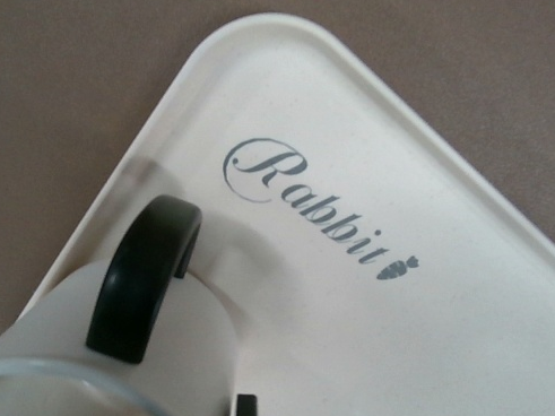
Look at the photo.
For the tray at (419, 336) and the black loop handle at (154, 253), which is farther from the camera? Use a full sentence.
Between the black loop handle at (154, 253) and the tray at (419, 336), the one that lies farther from the camera is the tray.
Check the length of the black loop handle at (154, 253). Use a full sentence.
A ruler laid along the black loop handle at (154, 253) would read about 51 mm.
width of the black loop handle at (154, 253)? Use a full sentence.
In reality, the black loop handle at (154, 253) is 16 mm wide.
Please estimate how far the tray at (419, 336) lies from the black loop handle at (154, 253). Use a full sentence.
The real-world distance between the tray at (419, 336) and the black loop handle at (154, 253) is approximately 127 mm.
